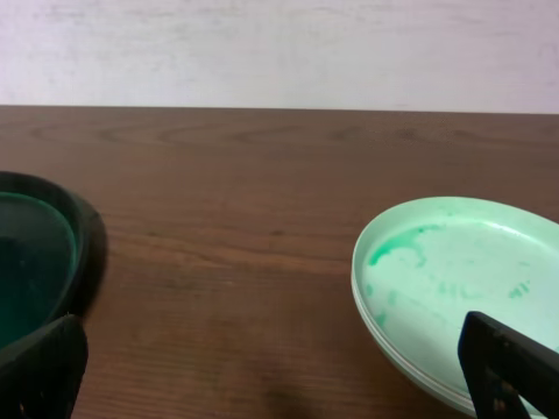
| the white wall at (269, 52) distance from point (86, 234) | 36.4 cm |
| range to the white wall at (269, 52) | 54.7 cm |
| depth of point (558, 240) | 29.9 cm |
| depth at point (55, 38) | 56.4 cm |
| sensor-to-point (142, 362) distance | 24.9 cm |
